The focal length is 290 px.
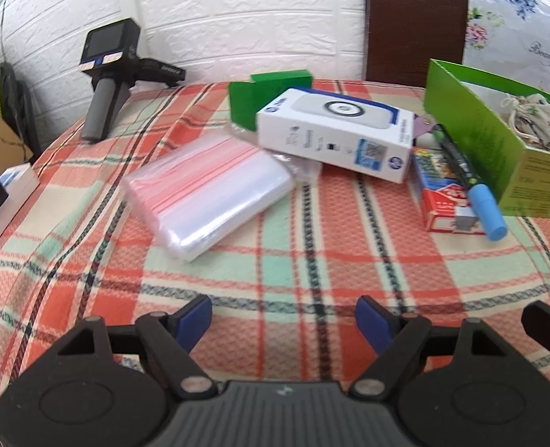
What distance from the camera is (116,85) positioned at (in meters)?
0.34

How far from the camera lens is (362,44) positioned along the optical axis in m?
0.40

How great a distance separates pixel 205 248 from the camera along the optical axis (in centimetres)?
17.4

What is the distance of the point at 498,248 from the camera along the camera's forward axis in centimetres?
17.0

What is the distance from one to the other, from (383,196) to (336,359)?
0.13 metres

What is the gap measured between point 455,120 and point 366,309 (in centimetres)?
24.1

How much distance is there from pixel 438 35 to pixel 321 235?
0.42m

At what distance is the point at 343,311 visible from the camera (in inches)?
6.09

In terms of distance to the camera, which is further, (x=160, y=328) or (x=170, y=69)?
(x=170, y=69)

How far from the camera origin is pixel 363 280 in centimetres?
16.7

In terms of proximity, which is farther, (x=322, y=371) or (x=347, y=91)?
(x=347, y=91)

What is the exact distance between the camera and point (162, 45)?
410 mm

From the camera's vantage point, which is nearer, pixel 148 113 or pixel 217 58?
pixel 148 113

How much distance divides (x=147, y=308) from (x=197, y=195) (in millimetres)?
77

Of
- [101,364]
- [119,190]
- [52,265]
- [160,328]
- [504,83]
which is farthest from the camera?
[504,83]

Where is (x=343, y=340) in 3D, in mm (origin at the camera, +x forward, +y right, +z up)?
(143, 36, -61)

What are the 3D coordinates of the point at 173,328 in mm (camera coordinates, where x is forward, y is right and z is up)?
(100, -38, -39)

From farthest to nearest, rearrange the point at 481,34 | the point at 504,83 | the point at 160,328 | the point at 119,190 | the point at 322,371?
the point at 481,34 > the point at 504,83 > the point at 119,190 > the point at 322,371 > the point at 160,328

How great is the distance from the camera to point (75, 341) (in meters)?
0.07

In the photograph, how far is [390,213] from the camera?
0.20m

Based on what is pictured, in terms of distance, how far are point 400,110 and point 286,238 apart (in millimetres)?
150

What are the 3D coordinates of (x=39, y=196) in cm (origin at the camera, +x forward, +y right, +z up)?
(25.6, -27.0, 3.4)

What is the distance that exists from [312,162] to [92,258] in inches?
7.01
